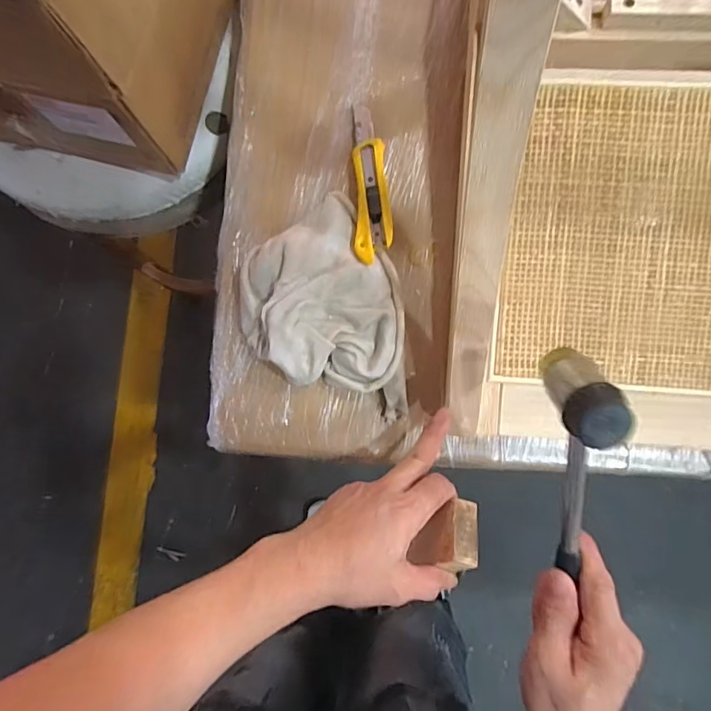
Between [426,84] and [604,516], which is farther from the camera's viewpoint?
[604,516]

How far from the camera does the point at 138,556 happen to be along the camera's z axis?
1.207 metres

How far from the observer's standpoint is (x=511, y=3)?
10.70 inches

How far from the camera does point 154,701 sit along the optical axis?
29.5 centimetres

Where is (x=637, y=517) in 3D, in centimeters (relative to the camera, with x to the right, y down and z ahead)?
(66.5, 38.3, 120.3)

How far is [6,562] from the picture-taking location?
4.259 feet

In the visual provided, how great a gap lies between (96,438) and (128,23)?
1.193 metres

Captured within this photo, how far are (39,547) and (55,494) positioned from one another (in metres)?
0.139

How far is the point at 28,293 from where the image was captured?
132.4cm

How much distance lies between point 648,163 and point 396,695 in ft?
1.882

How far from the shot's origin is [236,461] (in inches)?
49.66

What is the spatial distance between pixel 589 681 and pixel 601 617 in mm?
43

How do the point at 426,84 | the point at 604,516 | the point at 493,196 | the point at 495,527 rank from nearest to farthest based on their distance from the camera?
the point at 493,196 → the point at 426,84 → the point at 495,527 → the point at 604,516

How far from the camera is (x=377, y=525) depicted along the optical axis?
0.375 metres

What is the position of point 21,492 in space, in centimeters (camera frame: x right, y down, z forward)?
(-90.0, 37.0, 132.8)

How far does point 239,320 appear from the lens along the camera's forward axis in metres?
0.510

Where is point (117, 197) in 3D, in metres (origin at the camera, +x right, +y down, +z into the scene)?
(-0.302, -0.199, 0.628)

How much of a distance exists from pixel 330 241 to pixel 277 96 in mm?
189

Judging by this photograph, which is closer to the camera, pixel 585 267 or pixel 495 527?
pixel 585 267

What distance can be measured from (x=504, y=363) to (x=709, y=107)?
287 mm

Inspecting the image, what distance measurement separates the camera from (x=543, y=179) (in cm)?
46.2

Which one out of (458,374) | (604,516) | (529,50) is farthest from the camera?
(604,516)

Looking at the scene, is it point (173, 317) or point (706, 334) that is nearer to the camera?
point (706, 334)
